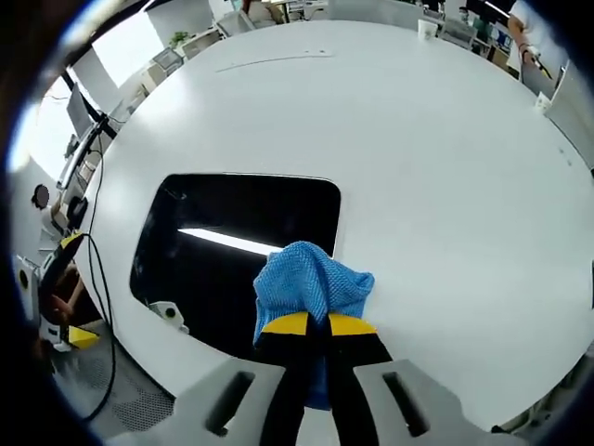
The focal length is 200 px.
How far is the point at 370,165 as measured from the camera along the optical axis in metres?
0.166

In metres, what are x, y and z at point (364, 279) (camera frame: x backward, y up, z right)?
(-0.119, -0.035, 0.037)

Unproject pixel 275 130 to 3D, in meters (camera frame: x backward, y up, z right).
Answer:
(-0.199, 0.107, -0.036)

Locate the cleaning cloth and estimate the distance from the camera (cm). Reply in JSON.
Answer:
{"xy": [311, 288], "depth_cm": 10.2}

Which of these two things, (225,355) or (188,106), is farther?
(188,106)

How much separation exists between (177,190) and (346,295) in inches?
8.13

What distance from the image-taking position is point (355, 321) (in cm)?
9.2

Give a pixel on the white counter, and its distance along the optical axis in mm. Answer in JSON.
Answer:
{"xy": [418, 149], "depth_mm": 169}

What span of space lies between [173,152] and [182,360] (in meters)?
0.266

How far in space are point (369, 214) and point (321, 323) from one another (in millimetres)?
92

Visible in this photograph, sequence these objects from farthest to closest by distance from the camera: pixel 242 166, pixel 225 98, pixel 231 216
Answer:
pixel 225 98 > pixel 242 166 > pixel 231 216

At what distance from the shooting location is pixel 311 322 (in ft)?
0.324

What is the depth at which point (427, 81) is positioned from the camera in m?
0.224

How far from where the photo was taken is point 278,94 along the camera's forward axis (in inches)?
9.08

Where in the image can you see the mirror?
(233, 250)

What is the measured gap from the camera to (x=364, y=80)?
22.6 centimetres

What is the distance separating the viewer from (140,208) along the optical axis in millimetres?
195

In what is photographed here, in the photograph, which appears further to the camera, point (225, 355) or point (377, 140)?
point (377, 140)

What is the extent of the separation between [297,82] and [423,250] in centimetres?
28.2

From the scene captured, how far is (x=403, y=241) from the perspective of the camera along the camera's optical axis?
139 mm
